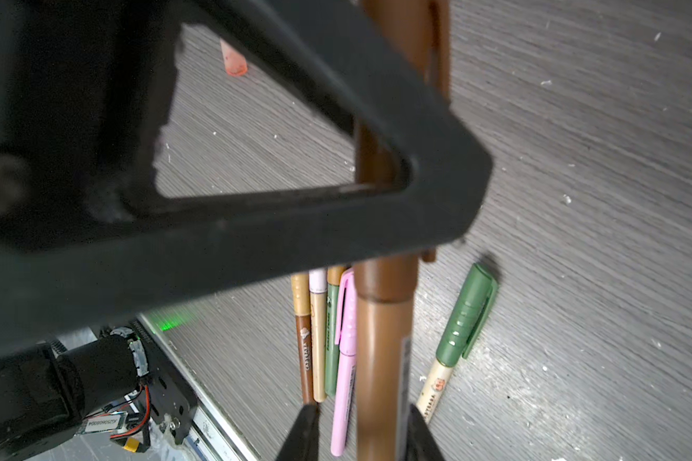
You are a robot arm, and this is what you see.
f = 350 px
Approach-axis distance from fingertips to the brown pen at column 304, row 351, please. In m, please.
=> 0.129
Gripper aimed at the purple pen at column 343, row 383, within 0.05 metres? True or false?
=> false
Can you confirm the brown pen at column 304, row 351 lies to the right of the end effector? True or false?
=> false
Tell me the distance from the camera to the purple pen at column 343, row 383. In m, please.
=> 0.245
